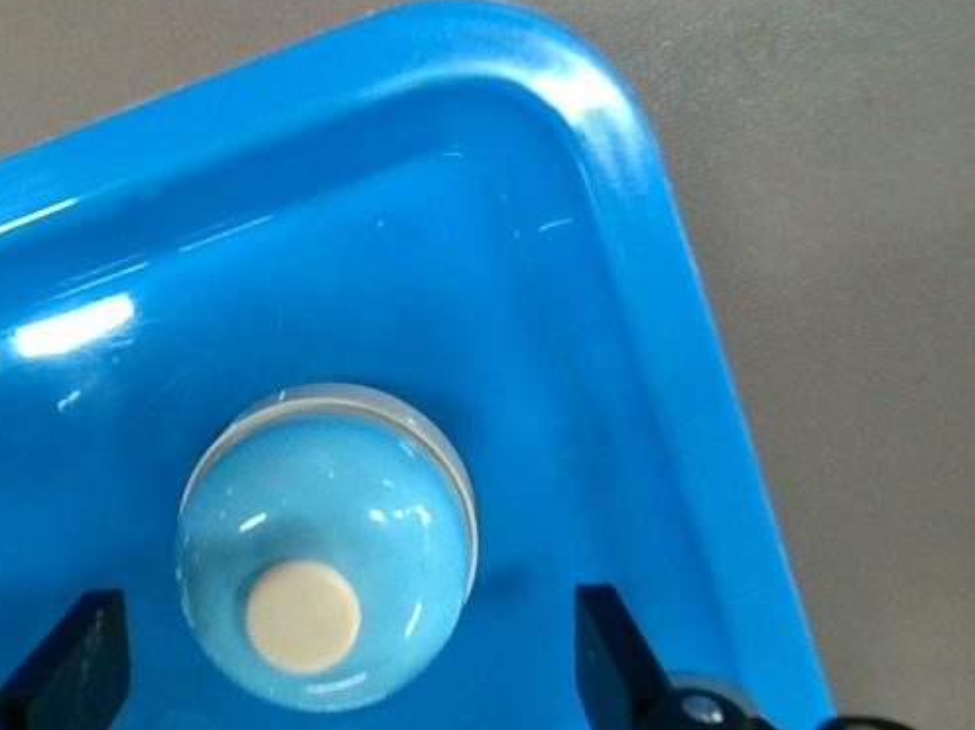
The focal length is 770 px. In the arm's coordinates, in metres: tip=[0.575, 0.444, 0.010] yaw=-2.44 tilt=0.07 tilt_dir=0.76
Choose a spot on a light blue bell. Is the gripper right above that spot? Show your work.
Light blue bell: at (329, 547)
Where the gripper would land: (350, 601)
Offset right in the picture: about 0.001 m
Offset up in the picture: about 0.025 m
Picture right, in the arm's axes = (cos(yaw), sin(yaw)) = (cos(-2.44), sin(-2.44)) = (-0.764, -0.645)
Picture up, in the arm's axes = (-sin(yaw), cos(yaw)) = (0.645, -0.764)
Move = offset right * picture right + offset up * picture up = 0.001 * (-0.764, -0.645) + 0.025 * (0.645, -0.764) = (0.015, -0.020) m
Target = tip + move = (0.575, 0.444) + (0.015, -0.020) = (0.590, 0.424) m
Length of the move = sqrt(0.015^2 + (-0.020)^2) = 0.025 m
Lined up (within 0.02 m)? 0.025 >= 0.02, so no
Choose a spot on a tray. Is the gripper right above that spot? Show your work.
Tray: at (633, 183)
Where the gripper would land: (350, 601)
Offset right in the picture: about 0.053 m
Offset up in the picture: about 0.086 m
Picture right, in the arm's axes = (cos(yaw), sin(yaw)) = (cos(-2.44), sin(-2.44)) = (-0.764, -0.645)
Picture up, in the arm's axes = (-sin(yaw), cos(yaw)) = (0.645, -0.764)
Move = offset right * picture right + offset up * picture up = 0.053 * (-0.764, -0.645) + 0.086 * (0.645, -0.764) = (0.015, -0.100) m
Target = tip + move = (0.575, 0.444) + (0.015, -0.100) = (0.590, 0.344) m
Length of the move = sqrt(0.015^2 + (-0.100)^2) = 0.101 m
Lined up (within 0.02 m)? 0.101 >= 0.02, so no
